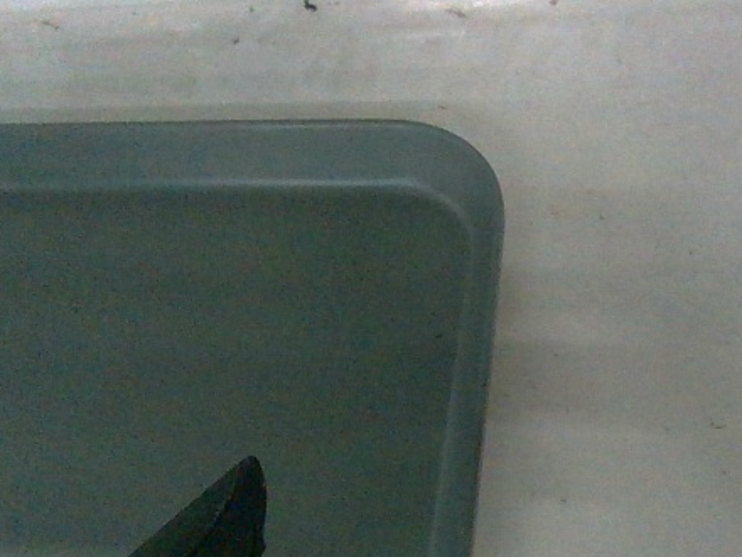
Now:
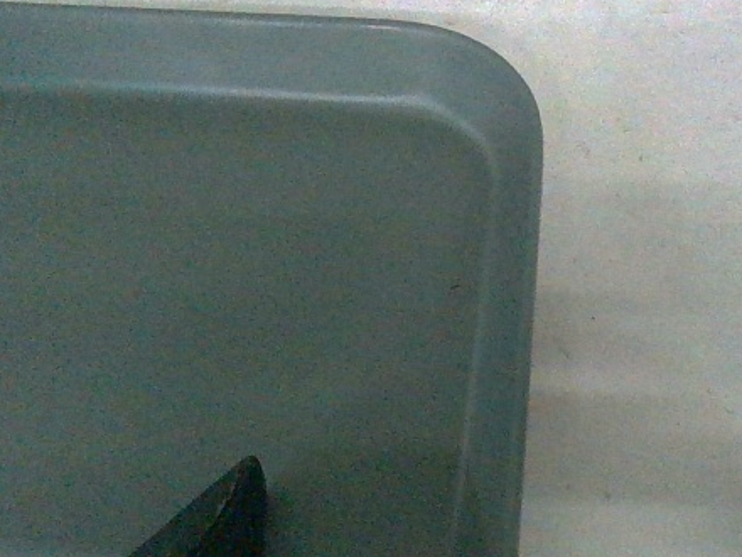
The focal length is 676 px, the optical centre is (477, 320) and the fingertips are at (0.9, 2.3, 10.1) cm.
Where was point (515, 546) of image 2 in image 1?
[471, 532]
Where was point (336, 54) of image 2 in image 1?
[345, 148]
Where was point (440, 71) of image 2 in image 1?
[426, 158]
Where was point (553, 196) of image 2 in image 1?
[525, 252]
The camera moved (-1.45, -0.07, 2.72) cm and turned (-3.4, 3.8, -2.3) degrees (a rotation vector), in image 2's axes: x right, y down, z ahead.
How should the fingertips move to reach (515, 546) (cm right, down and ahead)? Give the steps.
Match in image 1: (471, 532)
Lens distortion: small
Corrected for the turn = (471, 532) rotated by (3.4, -3.8, 2.3) degrees = (419, 488)
Shift in x = 419 - 515 = -96 px
Pixels from centre = 419 - 477 = -58 px
Depth = (focal length * move right - pixels from centre * move ahead) / shift = (676 * (-1.45) - (-58) * 2.72) / (-96) = (-980.2 - (-157.76)) / (-96) = -822.44 / (-96) = 8.6 cm
Right of the camera = (x - centre x) * depth / focal length = (515 - 477) * 8.6 / 676 = 0.5 cm
Down from the camera = (y - centre y) * depth / focal length = (546 - 320) * 8.6 / 676 = 2.9 cm
Offset = (right, down, depth) - fingertips = (0.5, 2.9, 8.6) - (0.9, 2.3, 10.1) = (-0.4, 0.6, -1.5) cm
Between the fingers? yes
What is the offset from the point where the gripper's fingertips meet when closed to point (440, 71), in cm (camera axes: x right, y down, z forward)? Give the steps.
Match in image 1: (426, 158)
Lens distortion: small
Corrected for the turn = (426, 158) rotated by (3.4, -3.8, 2.3) degrees = (387, 111)
Shift in x = 387 - 440 = -53 px
Pixels from centre = 387 - 477 = -90 px
Depth = (focal length * move right - pixels from centre * move ahead) / shift = (676 * (-1.45) - (-90) * 2.72) / (-53) = (-980.2 - (-244.8)) / (-53) = -735.4 / (-53) = 13.9 cm
Right of the camera = (x - centre x) * depth / focal length = (440 - 477) * 13.9 / 676 = -0.8 cm
Down from the camera = (y - centre y) * depth / focal length = (71 - 320) * 13.9 / 676 = -5.1 cm
Offset = (right, down, depth) - fingertips = (-0.8, -5.1, 13.9) - (0.9, 2.3, 10.1) = (-1.7, -7.4, 3.8) cm
Between the fingers? no
